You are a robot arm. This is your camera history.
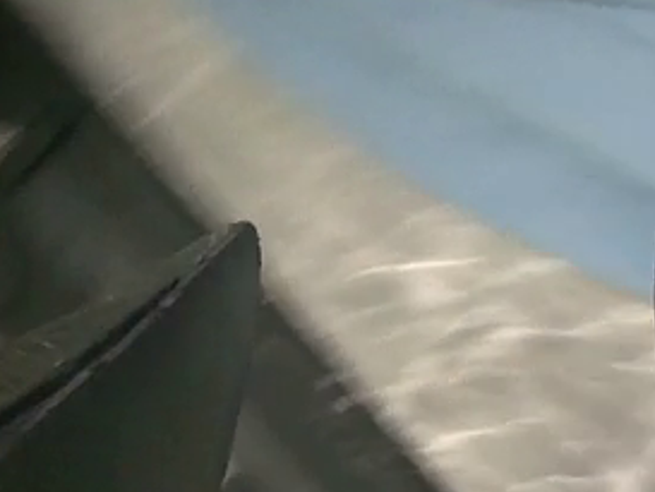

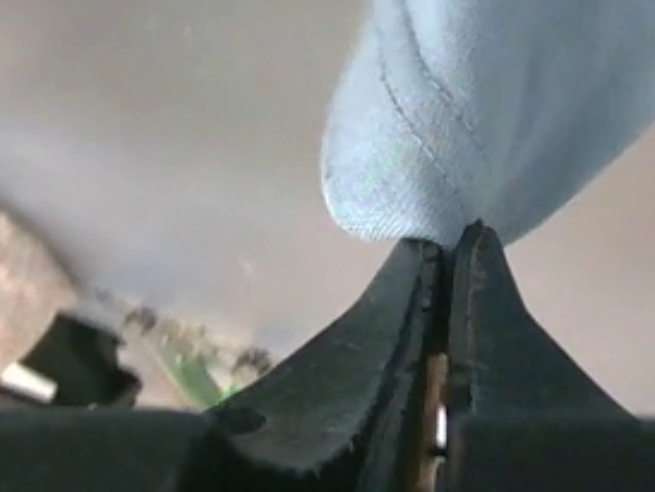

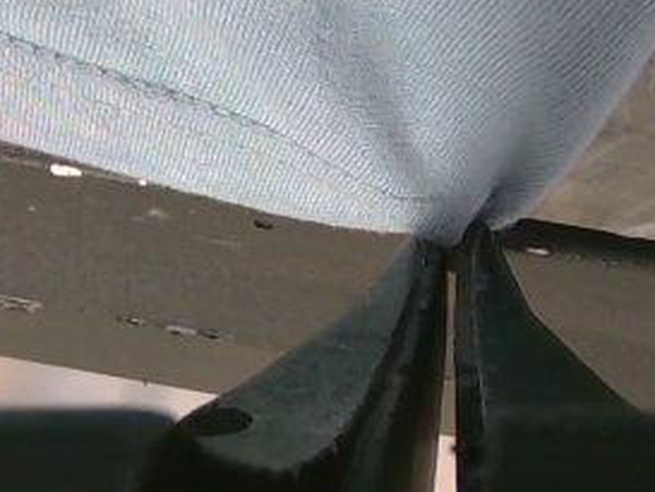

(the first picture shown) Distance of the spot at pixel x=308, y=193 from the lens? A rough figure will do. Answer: It's 375mm away.
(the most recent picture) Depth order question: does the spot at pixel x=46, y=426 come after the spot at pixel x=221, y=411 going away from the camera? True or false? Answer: false
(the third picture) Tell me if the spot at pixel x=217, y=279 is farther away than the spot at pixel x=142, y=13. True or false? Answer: true
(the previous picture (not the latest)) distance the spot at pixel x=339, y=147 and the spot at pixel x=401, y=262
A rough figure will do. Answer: Approximately 27mm.
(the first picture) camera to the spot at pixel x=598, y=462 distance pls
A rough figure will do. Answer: About 349mm.
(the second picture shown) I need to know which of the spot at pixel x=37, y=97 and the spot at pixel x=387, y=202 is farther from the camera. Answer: That would be the spot at pixel x=37, y=97.
